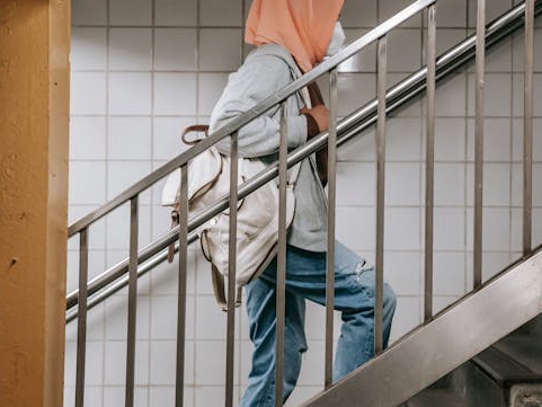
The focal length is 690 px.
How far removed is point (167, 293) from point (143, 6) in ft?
4.00

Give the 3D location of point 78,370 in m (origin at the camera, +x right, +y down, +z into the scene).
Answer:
(-0.53, 0.46, 1.94)

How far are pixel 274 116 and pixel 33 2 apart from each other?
78cm

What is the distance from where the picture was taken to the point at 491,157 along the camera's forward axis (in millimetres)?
2830

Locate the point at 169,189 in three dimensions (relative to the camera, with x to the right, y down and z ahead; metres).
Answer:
(-0.32, -0.04, 2.21)

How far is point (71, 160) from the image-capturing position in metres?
2.97

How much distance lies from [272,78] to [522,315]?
1001mm

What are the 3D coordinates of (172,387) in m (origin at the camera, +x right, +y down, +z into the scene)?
(-0.41, 0.77, 2.95)

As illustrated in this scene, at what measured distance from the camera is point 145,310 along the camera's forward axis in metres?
2.96

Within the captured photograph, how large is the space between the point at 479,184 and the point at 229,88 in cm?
80

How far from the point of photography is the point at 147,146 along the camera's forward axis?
9.70 feet

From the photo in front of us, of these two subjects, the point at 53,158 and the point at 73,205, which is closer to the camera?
the point at 53,158

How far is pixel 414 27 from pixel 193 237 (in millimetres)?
1257

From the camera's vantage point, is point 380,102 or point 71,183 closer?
point 380,102

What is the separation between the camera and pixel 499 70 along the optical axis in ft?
9.24

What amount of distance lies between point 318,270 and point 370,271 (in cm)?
16

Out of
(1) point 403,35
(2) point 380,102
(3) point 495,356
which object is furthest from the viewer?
(1) point 403,35

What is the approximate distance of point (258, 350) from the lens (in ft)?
7.74

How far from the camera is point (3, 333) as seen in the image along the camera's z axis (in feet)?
5.92

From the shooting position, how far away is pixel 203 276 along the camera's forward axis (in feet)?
9.61

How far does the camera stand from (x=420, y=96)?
2.84 meters

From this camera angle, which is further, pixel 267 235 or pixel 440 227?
pixel 440 227

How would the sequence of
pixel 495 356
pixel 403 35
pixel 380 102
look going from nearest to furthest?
1. pixel 380 102
2. pixel 495 356
3. pixel 403 35
